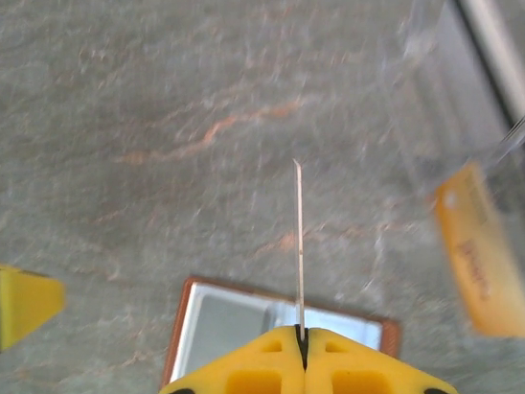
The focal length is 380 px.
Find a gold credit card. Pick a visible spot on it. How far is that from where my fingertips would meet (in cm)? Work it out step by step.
Where the fingertips would meet: pixel (309, 346), depth: about 9.3 cm
Gold credit card: pixel (483, 264), depth: about 19.3 cm
Forward = object depth - fingertip depth = 19.3 - 9.3 = 10.0 cm
Right of the fingertips: about 9.1 cm
Down from the fingertips: about -0.5 cm
Distance = sqrt(forward^2 + right^2 + down^2) = sqrt(10.0^2 + 9.1^2 + (-0.5)^2) = 13.5 cm
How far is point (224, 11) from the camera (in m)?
0.325
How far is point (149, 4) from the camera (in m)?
0.357
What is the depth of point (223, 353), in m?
0.254
